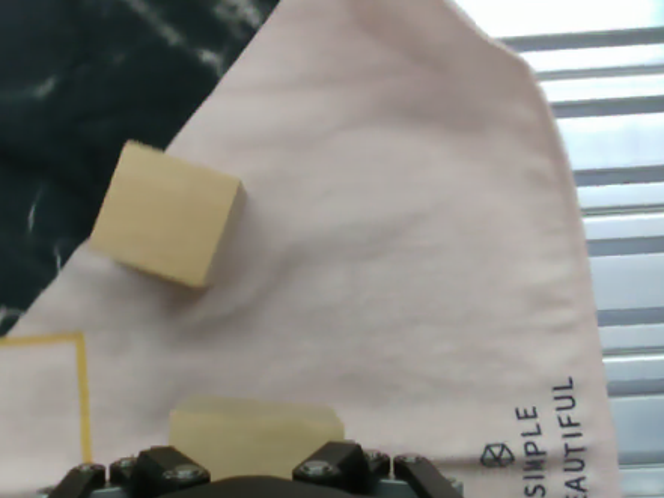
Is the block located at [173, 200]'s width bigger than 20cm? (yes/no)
No.
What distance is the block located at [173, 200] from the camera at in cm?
Around 33.4cm.
